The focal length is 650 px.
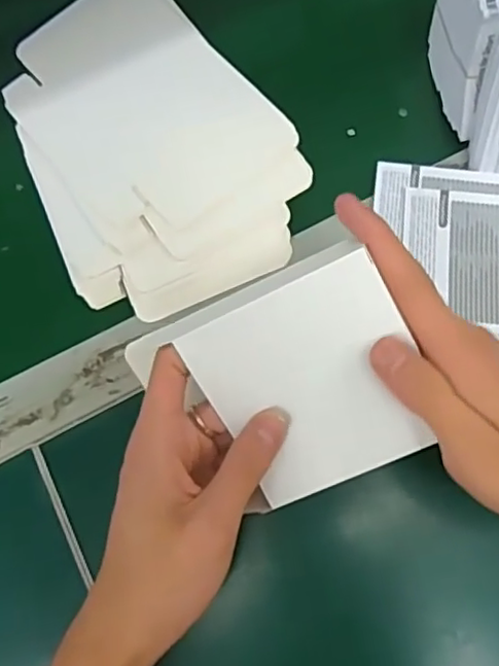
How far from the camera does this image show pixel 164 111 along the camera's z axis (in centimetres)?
40.2

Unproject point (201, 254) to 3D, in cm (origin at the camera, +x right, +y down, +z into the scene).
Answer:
(-2.9, -4.7, 38.4)

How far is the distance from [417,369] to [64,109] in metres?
0.274

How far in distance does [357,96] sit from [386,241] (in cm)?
54.8

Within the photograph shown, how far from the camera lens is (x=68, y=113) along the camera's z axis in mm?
402

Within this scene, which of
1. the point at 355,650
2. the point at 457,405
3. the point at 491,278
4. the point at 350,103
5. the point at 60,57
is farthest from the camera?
the point at 350,103

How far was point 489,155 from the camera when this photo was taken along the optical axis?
1.242 feet

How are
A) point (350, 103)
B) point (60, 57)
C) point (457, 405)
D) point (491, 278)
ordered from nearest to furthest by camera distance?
point (457, 405) → point (491, 278) → point (60, 57) → point (350, 103)

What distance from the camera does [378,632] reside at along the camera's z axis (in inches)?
24.60

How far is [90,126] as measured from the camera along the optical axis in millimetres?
398

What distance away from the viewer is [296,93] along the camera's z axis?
0.767m

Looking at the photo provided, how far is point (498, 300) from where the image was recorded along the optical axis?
0.368 metres

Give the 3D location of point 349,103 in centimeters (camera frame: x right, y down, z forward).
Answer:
(12.0, -27.7, 76.7)

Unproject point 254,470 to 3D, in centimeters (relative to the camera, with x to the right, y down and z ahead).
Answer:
(0.2, 6.2, 30.2)

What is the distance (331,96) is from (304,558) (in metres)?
0.518

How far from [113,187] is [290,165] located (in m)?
0.107

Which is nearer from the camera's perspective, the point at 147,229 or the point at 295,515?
the point at 147,229

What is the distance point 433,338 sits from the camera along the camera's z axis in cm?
28.1

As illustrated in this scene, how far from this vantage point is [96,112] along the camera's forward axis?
401 millimetres

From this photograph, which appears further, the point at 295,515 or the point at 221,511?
the point at 295,515

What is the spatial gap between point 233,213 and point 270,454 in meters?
0.153

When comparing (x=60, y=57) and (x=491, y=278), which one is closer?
(x=491, y=278)

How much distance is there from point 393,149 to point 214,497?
1.945 ft
